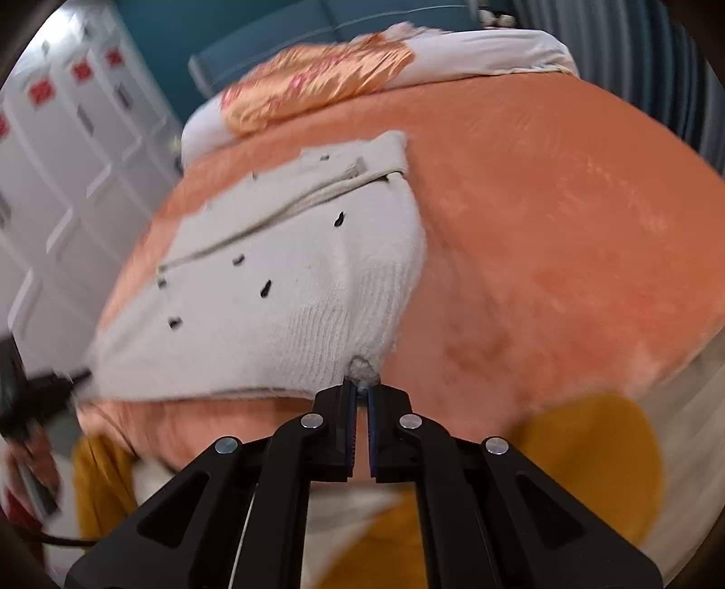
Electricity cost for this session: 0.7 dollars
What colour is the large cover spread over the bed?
The bed cover is orange.
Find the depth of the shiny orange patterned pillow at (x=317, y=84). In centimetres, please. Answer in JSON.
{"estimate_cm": 76.2}
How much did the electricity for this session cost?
0.7 dollars
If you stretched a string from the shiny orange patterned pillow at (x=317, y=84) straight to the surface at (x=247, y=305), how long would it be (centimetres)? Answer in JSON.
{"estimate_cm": 88.1}
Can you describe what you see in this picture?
My black gripper is holding the edge of a cream knit garment with small dark marks, laid on a bed with an orange cover, while another black gripper is partly visible at the left.
